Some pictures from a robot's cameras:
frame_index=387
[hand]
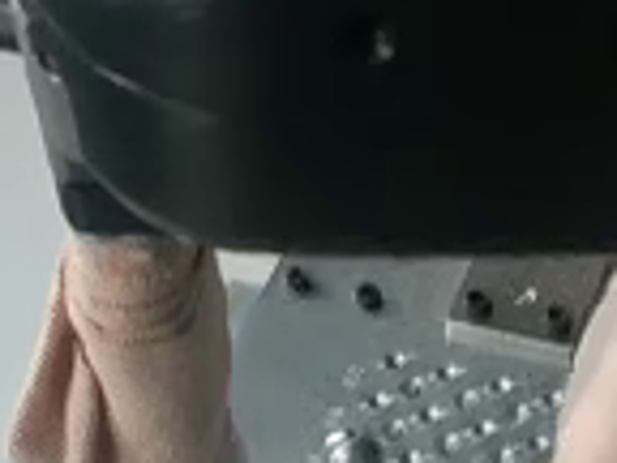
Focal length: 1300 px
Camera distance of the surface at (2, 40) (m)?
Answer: 0.705 m
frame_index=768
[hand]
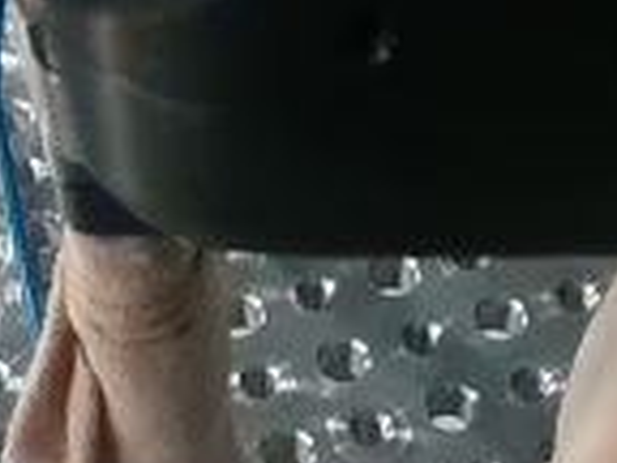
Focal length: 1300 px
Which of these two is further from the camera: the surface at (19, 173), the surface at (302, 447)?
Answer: The surface at (19, 173)
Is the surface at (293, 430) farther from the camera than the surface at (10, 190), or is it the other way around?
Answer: The surface at (10, 190)
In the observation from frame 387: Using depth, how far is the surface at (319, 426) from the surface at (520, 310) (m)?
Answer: 0.087 m
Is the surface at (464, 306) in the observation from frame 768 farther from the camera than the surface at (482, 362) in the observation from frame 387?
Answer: No
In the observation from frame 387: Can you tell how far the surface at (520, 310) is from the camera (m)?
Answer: 0.481 m
